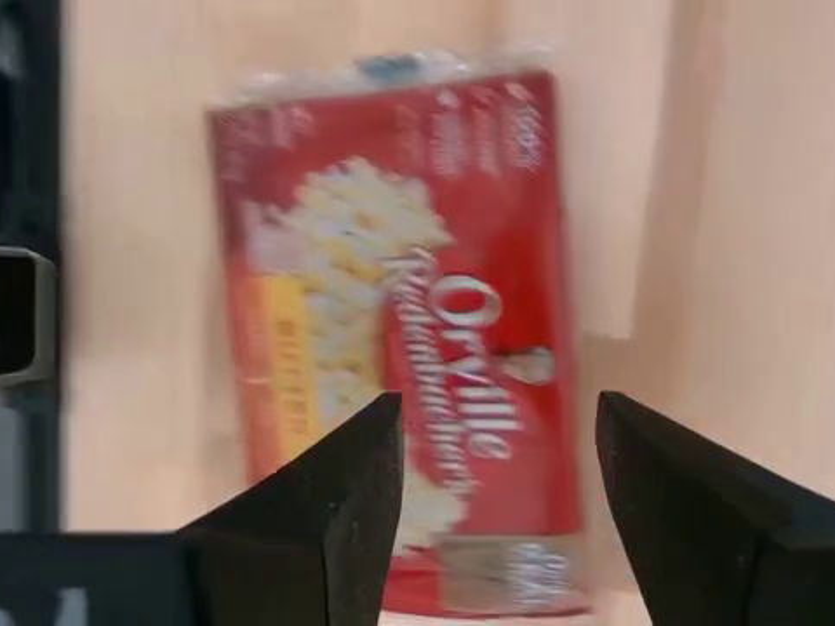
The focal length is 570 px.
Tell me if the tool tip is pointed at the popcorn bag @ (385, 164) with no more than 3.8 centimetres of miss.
no
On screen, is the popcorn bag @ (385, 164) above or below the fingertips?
above
